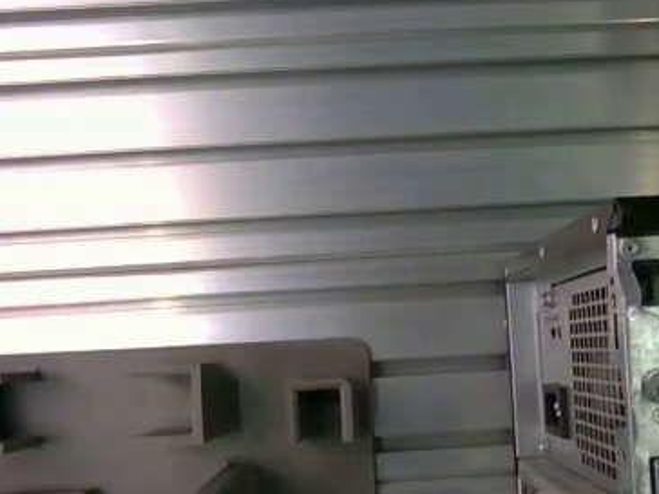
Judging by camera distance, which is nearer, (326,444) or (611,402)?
(611,402)

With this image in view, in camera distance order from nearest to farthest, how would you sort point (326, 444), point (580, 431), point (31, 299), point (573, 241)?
point (573, 241) → point (580, 431) → point (326, 444) → point (31, 299)

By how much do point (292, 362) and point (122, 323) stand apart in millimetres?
93

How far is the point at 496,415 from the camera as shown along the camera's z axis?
0.368 metres

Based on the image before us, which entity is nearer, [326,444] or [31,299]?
[326,444]

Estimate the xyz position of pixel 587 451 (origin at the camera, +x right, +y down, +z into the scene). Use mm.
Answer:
(108, 85, 285)

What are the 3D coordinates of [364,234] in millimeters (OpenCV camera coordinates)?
(19, -6, 386)

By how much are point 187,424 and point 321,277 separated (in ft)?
0.339

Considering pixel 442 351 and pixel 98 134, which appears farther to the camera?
pixel 98 134

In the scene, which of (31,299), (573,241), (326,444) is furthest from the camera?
(31,299)

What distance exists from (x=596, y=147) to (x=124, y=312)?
0.884 ft

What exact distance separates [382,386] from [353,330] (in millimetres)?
33

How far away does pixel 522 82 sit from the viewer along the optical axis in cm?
39.6

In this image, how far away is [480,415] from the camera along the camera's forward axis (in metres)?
0.369

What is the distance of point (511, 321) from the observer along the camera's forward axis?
36.7 cm

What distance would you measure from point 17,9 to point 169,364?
21.1 cm

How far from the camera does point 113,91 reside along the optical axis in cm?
40.4

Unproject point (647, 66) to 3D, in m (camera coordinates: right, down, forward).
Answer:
(0.175, -0.099, 0.395)

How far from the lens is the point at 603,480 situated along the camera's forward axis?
0.265 metres

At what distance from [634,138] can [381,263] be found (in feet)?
0.508

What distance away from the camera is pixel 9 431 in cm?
37.2

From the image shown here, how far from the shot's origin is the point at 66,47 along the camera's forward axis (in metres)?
0.409

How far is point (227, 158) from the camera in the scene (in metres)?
0.396
